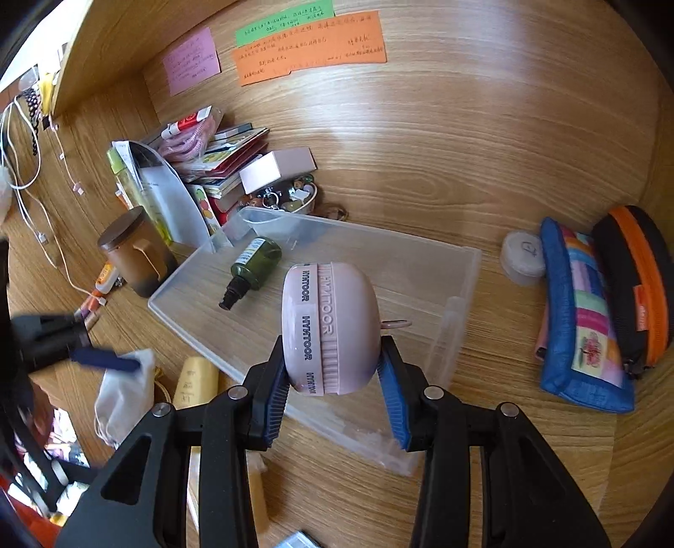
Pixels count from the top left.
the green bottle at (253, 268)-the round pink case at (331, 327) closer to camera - The round pink case
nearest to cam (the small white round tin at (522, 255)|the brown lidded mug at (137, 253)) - The small white round tin
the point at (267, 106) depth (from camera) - 29.1 centimetres
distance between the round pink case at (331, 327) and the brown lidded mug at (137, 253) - 32.0 centimetres
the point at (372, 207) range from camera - 34.1 centimetres
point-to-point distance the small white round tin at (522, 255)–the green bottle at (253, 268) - 29.7 centimetres
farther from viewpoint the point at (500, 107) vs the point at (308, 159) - The point at (308, 159)
